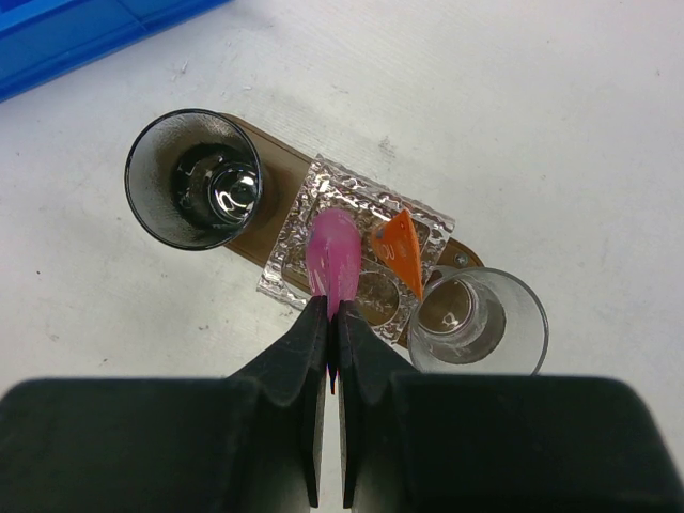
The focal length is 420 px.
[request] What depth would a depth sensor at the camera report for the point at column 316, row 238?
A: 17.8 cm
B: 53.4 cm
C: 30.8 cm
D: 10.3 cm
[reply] A
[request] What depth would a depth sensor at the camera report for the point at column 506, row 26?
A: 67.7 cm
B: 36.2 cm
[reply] B
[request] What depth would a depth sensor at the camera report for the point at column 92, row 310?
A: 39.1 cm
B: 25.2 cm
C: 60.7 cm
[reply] A
